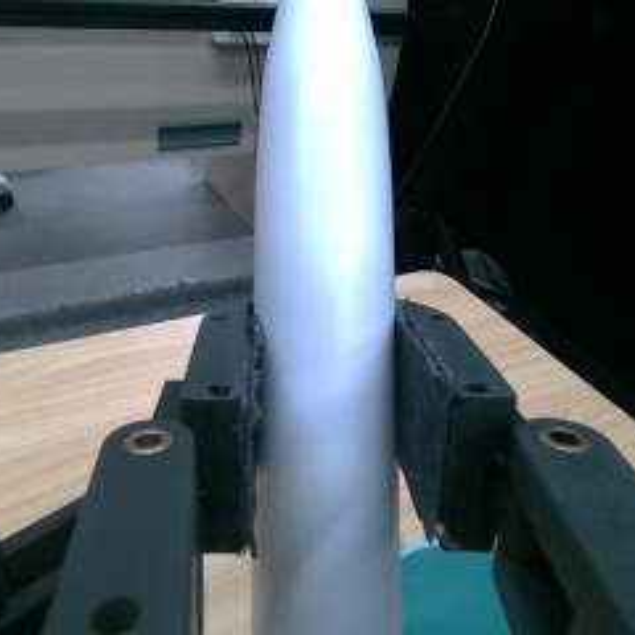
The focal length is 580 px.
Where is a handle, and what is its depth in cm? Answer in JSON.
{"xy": [326, 329], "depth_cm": 9.2}
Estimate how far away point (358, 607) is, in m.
0.089
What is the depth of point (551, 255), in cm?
124.3
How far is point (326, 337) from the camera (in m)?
0.092
